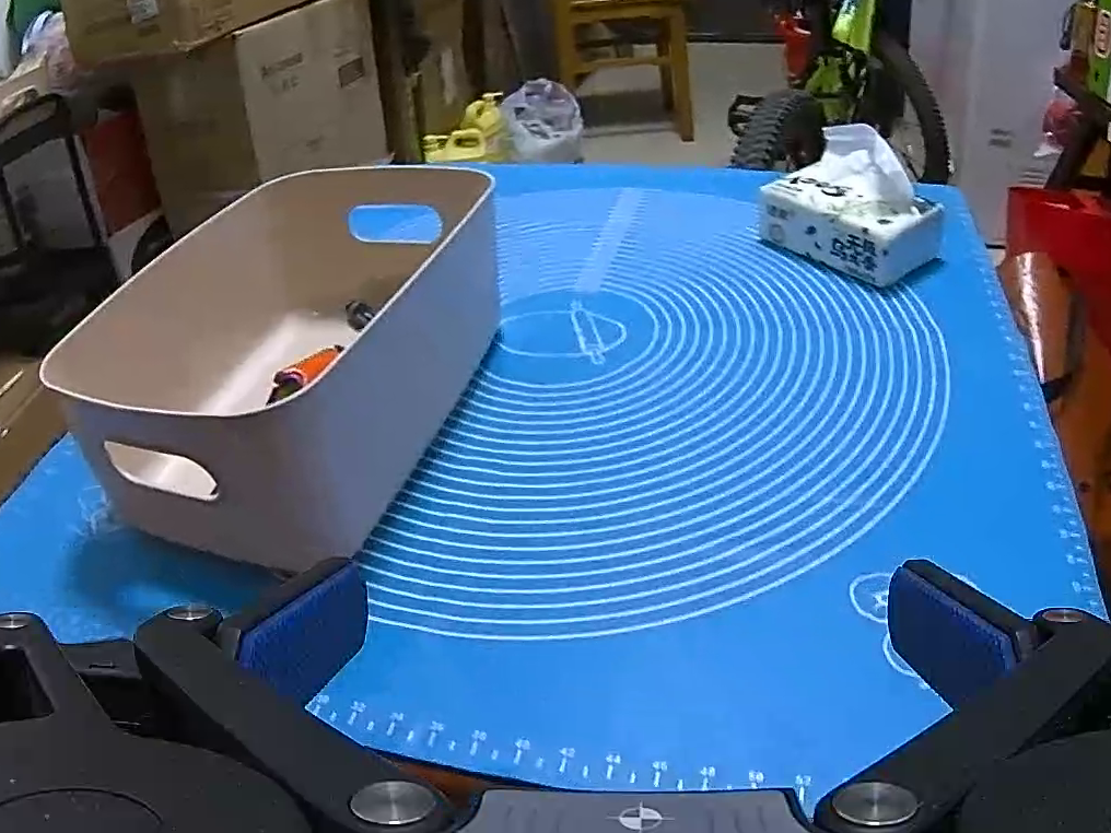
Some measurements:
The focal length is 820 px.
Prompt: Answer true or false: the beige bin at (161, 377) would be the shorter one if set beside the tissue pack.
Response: false

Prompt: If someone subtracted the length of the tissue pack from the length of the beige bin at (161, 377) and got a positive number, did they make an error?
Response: no

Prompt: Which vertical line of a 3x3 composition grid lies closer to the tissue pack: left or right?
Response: right

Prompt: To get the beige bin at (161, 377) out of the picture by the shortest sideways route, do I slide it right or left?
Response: left

